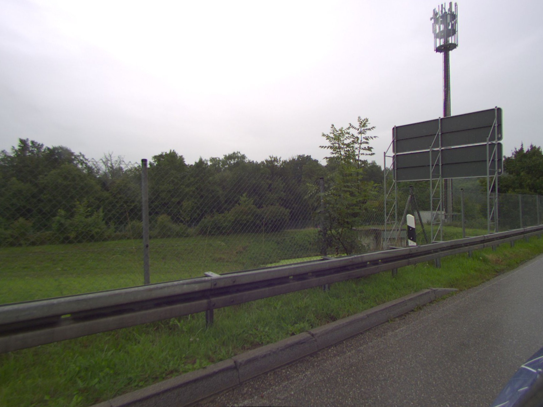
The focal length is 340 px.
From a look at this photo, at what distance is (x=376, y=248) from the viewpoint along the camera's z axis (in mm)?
6526

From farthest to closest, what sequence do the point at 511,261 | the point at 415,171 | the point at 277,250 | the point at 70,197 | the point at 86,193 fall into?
the point at 86,193 → the point at 70,197 → the point at 277,250 → the point at 415,171 → the point at 511,261

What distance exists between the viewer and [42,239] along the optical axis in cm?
3488

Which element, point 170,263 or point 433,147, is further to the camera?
point 170,263

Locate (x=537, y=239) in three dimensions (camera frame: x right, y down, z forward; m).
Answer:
(10.16, 1.32, 13.19)

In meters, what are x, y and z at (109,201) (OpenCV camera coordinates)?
(-27.59, -0.26, 56.57)

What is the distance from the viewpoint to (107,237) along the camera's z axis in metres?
38.8

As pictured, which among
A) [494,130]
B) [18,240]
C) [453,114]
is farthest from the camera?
[18,240]

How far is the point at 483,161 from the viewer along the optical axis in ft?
45.2

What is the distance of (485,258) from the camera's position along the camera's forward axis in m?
8.65

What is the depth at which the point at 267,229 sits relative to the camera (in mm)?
52758

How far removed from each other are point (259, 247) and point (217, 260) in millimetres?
7739

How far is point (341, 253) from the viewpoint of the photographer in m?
52.8

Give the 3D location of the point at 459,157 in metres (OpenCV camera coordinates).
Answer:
(7.89, -1.85, 14.41)

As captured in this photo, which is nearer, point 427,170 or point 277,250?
point 427,170

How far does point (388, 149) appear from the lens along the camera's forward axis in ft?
51.9

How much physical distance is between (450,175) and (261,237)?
3715cm

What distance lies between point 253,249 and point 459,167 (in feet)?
114

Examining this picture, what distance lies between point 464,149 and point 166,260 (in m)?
32.7

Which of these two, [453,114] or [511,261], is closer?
[511,261]

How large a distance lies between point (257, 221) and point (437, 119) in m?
37.7

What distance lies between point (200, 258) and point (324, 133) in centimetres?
3722

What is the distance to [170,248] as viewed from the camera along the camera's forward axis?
4066 centimetres
